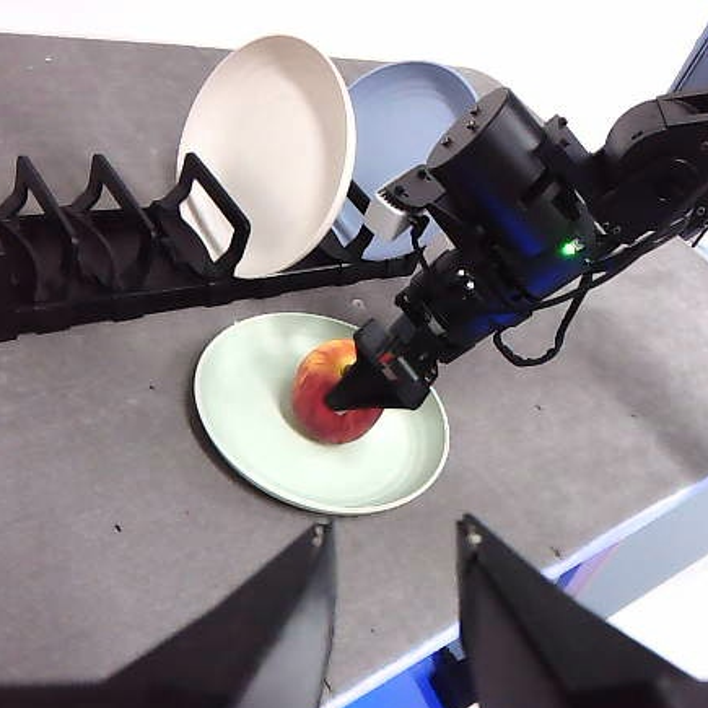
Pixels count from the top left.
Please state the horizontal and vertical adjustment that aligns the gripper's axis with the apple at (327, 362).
Move the gripper 4.9 cm left and 9.2 cm down.
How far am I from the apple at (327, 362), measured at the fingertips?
Looks like 39.7 cm.
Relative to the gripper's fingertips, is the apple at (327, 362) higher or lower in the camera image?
The apple at (327, 362) is higher in the camera image.
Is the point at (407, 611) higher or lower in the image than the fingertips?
In the image, the point at (407, 611) appears lower than the fingertips.
